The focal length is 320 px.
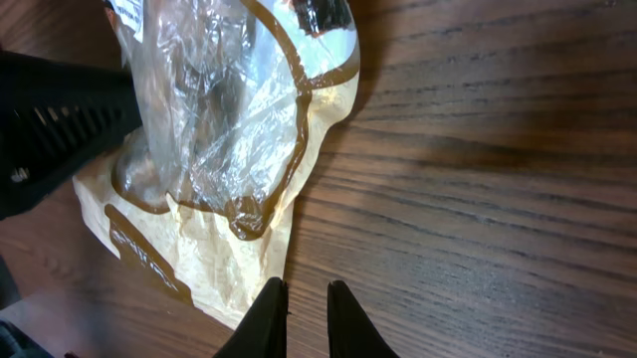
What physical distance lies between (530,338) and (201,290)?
14.5 centimetres

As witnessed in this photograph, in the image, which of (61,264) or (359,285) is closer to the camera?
(359,285)

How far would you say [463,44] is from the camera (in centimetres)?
9.4

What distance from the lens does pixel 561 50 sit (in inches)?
3.29

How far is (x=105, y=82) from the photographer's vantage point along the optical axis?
0.139 metres

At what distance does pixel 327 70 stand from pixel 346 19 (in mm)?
16

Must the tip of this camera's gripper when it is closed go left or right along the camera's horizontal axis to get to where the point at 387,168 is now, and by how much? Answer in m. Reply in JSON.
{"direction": "right", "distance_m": 0.027}

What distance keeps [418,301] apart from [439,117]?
0.253ft

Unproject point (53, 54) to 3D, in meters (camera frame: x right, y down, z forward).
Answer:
(-0.171, -0.080, 0.209)

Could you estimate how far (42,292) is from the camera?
441 millimetres

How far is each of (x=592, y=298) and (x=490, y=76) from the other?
0.077m

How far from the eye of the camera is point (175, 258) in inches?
6.41

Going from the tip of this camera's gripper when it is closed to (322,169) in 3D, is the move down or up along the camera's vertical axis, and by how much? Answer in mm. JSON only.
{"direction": "up", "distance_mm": 38}

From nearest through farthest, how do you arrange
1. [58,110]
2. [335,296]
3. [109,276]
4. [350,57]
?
1. [335,296]
2. [350,57]
3. [58,110]
4. [109,276]

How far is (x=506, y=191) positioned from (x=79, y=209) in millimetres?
317

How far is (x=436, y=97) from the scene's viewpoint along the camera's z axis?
0.103 metres

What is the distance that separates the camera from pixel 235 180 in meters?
0.131

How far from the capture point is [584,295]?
0.333 feet

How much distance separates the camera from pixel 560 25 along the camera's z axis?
8.2cm

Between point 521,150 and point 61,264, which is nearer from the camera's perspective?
point 521,150

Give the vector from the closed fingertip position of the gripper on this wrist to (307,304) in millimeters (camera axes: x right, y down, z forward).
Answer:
(-4, 32, 75)

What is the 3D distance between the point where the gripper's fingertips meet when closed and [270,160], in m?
0.054

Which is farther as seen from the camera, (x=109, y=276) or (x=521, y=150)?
(x=109, y=276)

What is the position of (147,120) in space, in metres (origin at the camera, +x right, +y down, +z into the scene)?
(-0.073, -0.025, 0.140)

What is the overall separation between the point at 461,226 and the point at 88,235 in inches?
12.21

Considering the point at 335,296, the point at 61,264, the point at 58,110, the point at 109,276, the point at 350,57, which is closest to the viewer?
the point at 335,296

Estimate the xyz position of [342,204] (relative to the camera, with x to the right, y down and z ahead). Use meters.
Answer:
(0.011, 0.011, 0.136)
